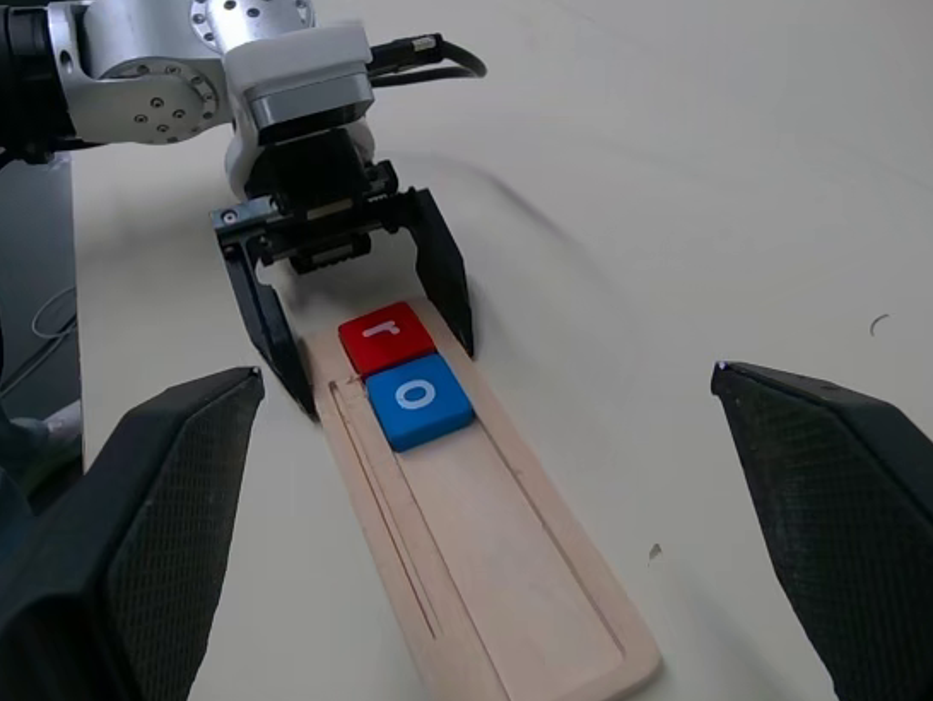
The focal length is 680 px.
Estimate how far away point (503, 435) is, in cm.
24.3
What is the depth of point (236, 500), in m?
0.093
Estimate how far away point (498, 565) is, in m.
0.207
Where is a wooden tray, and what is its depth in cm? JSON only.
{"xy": [527, 636], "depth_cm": 19.0}
